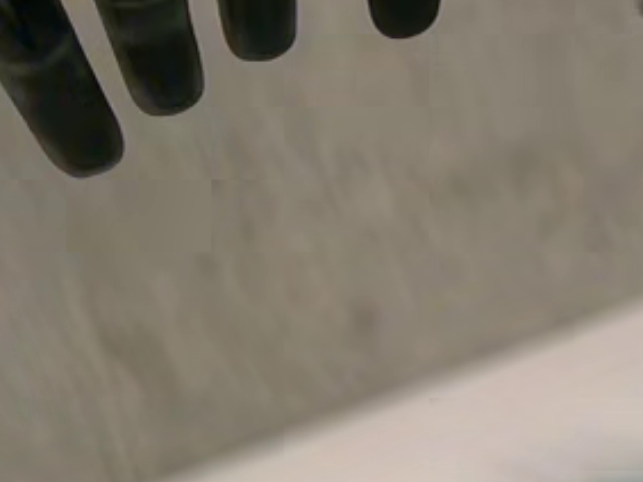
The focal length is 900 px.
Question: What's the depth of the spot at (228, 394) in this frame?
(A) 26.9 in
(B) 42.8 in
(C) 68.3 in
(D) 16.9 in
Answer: A

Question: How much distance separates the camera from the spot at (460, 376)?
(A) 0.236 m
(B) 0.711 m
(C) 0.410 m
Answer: B

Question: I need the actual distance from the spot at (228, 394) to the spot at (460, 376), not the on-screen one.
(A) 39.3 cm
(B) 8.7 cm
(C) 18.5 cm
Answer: C

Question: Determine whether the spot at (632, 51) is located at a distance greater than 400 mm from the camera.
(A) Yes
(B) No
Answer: A

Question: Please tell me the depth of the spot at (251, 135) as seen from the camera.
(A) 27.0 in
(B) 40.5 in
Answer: A

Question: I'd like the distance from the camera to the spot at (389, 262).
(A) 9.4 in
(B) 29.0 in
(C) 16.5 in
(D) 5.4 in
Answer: B

